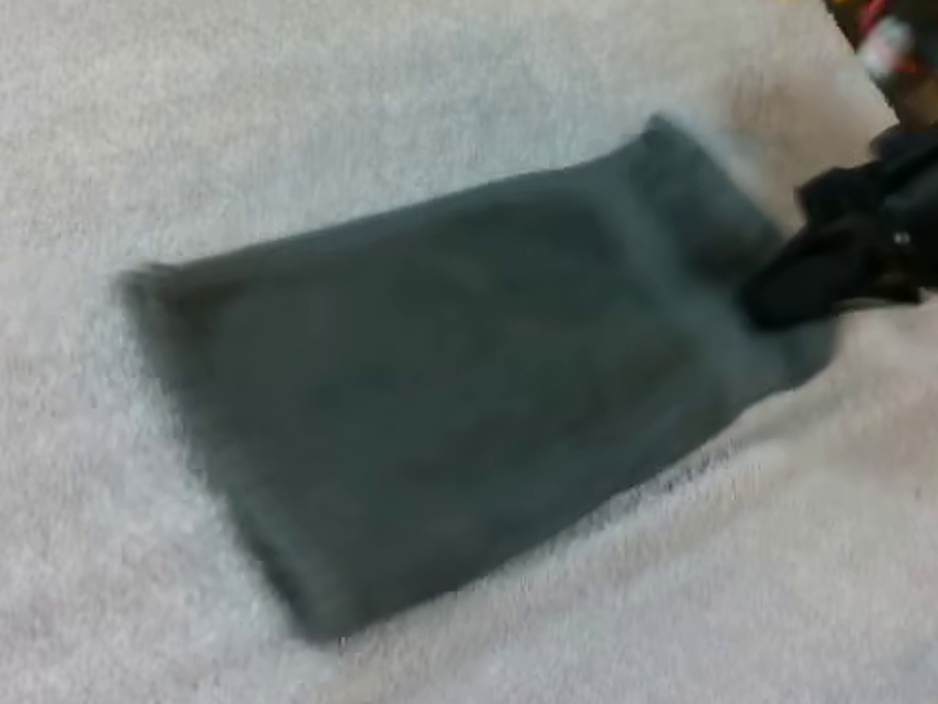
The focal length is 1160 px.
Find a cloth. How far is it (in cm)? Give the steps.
Position in the image: (412, 390)
Edge pixels: (427, 205), (571, 522)
Size in pixels = √((571 − 427)² + (522 − 205)²) = 348 px
Real size ≈ 14.2 cm
Distance from the camera = focal length × real size ÷ size in pixels = 1160 × 14.2 ÷ 348 = 47.3 cm
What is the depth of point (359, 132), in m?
0.473
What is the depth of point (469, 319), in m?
0.465
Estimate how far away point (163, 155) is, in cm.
42.7
